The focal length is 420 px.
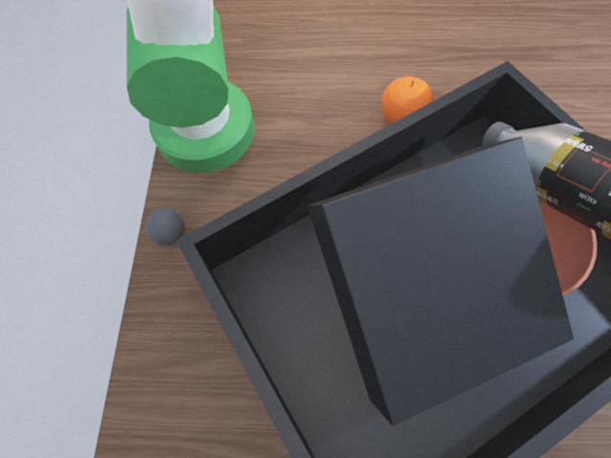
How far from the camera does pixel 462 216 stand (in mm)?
309

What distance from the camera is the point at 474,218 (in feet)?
1.021

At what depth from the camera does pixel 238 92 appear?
1.675 ft

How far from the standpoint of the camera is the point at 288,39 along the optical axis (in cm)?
59.3

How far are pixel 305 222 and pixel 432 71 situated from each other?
0.913ft

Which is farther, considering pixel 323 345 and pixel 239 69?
pixel 239 69

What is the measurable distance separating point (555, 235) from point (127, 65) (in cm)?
44.8

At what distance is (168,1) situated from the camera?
12.97 inches

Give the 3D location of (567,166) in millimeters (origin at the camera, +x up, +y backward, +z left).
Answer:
(52, -350, -216)

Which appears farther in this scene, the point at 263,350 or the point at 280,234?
the point at 280,234

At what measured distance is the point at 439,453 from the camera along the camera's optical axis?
1.228 ft

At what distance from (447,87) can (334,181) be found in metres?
0.230

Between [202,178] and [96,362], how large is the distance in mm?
902

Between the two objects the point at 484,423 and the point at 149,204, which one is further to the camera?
the point at 149,204

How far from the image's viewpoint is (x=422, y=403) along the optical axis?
0.308 m

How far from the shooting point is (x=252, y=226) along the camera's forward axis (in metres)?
0.422

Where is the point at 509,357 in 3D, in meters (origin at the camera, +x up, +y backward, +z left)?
(-0.098, -0.323, -0.155)

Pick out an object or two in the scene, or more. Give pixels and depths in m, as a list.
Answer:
- ball (165, 226): 0.436 m
- bottle (567, 170): 0.350 m
- box (443, 276): 0.307 m
